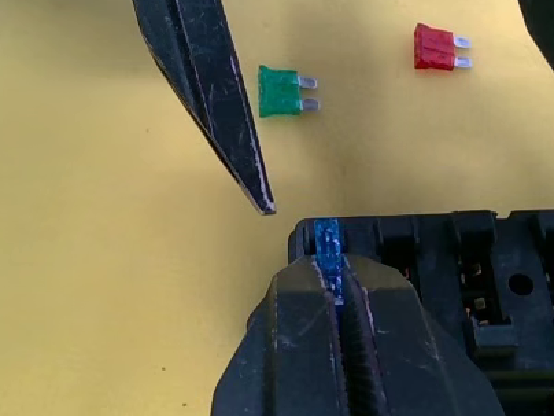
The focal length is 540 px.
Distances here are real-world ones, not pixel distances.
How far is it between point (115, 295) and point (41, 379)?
2.7 centimetres

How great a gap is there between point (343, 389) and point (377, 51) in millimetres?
152

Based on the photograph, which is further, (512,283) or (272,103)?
(272,103)

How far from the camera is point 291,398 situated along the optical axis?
6.0cm

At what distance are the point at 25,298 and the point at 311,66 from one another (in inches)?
4.61

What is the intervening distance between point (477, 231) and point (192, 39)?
0.240 ft

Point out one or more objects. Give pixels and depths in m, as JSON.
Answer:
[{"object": "red fuse", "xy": [440, 47], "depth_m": 0.184}, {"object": "blue fuse", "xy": [327, 242], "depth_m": 0.106}, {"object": "green fuse", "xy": [285, 92], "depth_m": 0.176}]

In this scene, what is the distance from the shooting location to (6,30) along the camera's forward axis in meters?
0.20

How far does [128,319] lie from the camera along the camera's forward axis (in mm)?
140

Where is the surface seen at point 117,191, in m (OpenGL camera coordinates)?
(-0.047, 0.005, -0.159)

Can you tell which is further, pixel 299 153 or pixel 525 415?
pixel 299 153

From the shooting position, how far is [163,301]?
0.14 meters

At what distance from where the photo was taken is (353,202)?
0.522 ft

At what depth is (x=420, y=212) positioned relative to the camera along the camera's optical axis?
0.16 m

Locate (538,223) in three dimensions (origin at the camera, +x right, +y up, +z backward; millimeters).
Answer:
(59, -3, -120)

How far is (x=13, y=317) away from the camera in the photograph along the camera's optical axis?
0.14 m

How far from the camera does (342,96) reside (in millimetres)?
180
